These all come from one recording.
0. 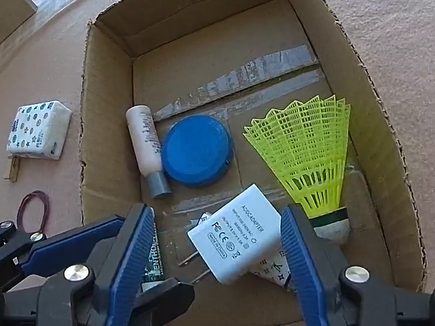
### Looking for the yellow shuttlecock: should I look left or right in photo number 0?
Right.

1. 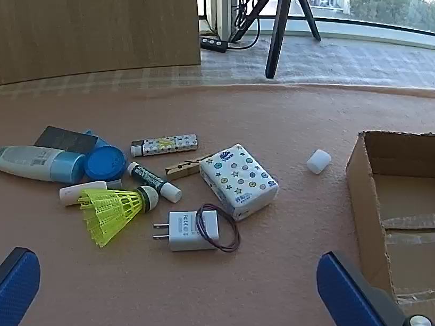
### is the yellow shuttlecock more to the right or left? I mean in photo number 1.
Left.

